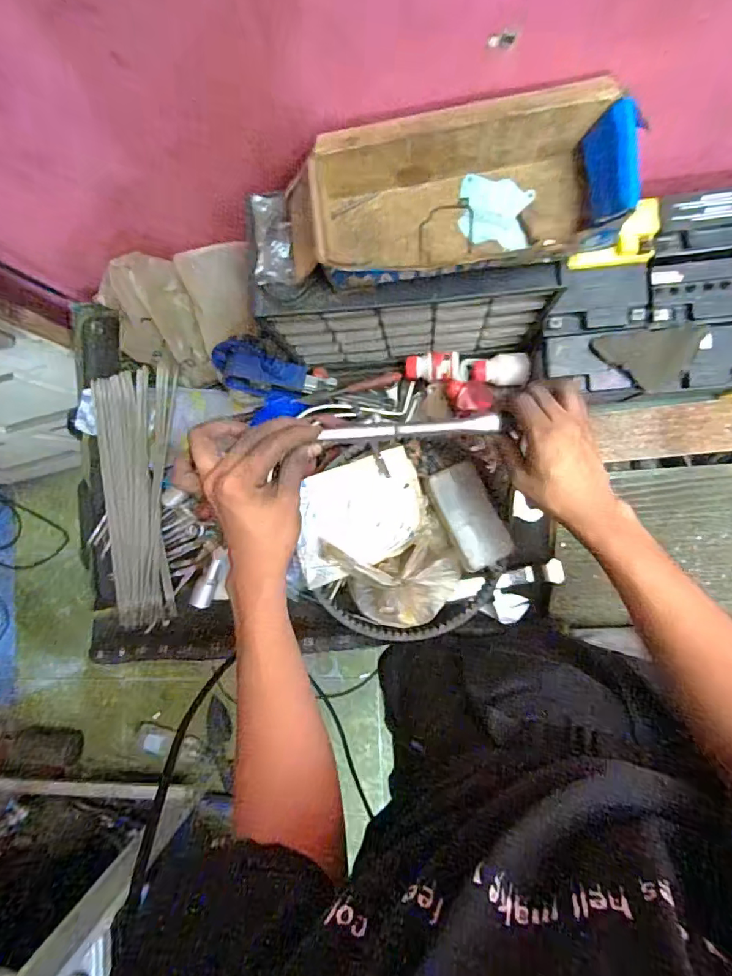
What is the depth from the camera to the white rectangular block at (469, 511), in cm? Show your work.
Edges: (445, 469), (495, 567)
True size parallel to the image plane ≈ 13.8 cm
Apparent size = √((495 - 445)² + (567 - 469)²) = 110 px
Focal length ≈ 480 px
Distance from the camera = focal length · true size / apparent size = 480 · 13.8 / 110 = 60.2 cm
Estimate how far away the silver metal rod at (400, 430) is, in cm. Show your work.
Edges: (317, 439), (504, 423)
True size parallel to the image plane ≈ 17.8 cm
Apparent size = √((504 - 317)² + (439 - 423)²) = 188 px
Distance from the camera = focal length · true size / apparent size = 480 · 17.8 / 188 = 45.4 cm
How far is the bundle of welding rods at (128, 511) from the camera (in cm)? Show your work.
Edges: (135, 370), (133, 628)
True size parallel to the image plane ≈ 36.3 cm
Apparent size = √((135 - 133)² + (628 - 370)²) = 258 px
Distance from the camera = focal length · true size / apparent size = 480 · 36.3 / 258 = 67.5 cm
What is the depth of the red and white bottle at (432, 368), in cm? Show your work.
Edges: (403, 368), (460, 367)
True size parallel to the image plane ≈ 7.4 cm
Apparent size = √((460 - 403)² + (368 - 367)²) = 57 px
Distance from the camera = focal length · true size / apparent size = 480 · 7.4 / 57 = 62.3 cm
